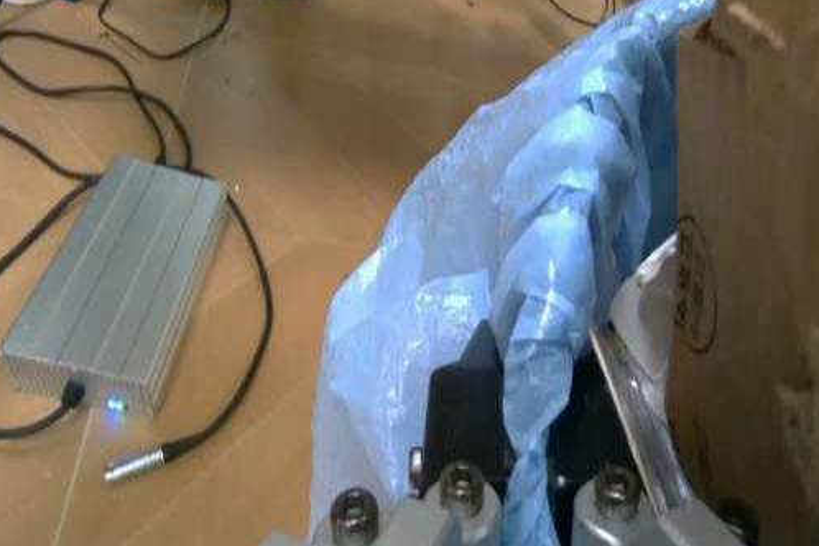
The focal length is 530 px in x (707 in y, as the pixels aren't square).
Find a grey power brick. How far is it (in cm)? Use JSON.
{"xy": [115, 301], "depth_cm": 56.3}
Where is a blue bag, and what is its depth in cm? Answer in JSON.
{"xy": [436, 285], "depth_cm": 14.7}
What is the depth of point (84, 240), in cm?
58.9
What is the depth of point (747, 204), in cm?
9.0
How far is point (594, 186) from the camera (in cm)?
12.0
